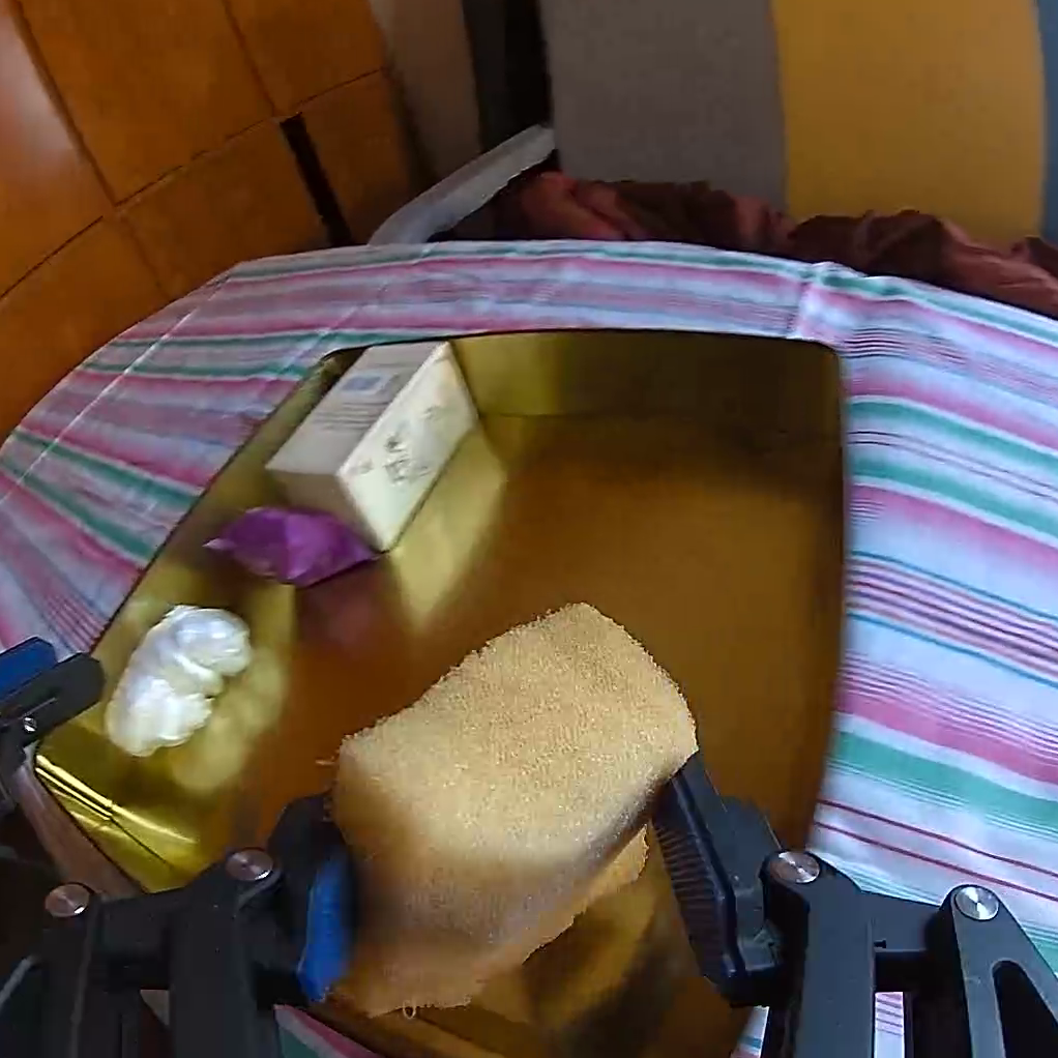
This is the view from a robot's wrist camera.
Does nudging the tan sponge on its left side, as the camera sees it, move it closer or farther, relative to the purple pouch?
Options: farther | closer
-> farther
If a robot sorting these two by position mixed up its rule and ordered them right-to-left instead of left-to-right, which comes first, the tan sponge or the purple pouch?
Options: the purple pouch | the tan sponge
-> the tan sponge
